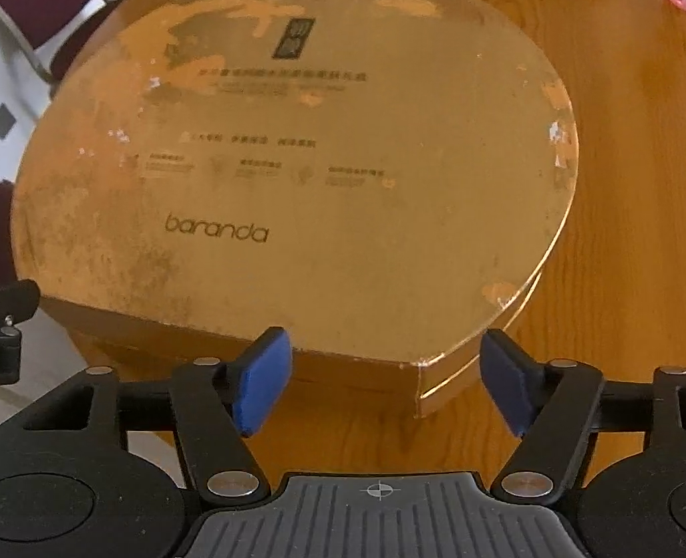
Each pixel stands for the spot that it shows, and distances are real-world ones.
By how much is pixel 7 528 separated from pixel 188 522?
2.5 centimetres

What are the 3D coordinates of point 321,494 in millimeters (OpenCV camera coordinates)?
(-3, 28, 60)

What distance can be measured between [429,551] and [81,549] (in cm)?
4.1

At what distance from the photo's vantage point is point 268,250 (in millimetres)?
185

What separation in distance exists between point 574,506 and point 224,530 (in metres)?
0.044

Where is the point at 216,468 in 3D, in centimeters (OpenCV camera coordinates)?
(-1.8, 2.7, 6.6)

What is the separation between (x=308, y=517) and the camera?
0.056m

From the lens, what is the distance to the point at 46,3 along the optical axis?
3.629ft

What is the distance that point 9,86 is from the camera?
1119mm

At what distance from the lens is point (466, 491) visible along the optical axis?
0.059 metres

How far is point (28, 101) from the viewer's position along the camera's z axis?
47.31 inches

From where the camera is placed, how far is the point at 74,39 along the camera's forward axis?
48.12 inches

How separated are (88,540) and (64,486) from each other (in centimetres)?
1.2

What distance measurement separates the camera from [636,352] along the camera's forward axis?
0.255m

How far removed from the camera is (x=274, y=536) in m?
0.053

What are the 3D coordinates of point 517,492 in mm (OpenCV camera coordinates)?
(22, 29, 58)
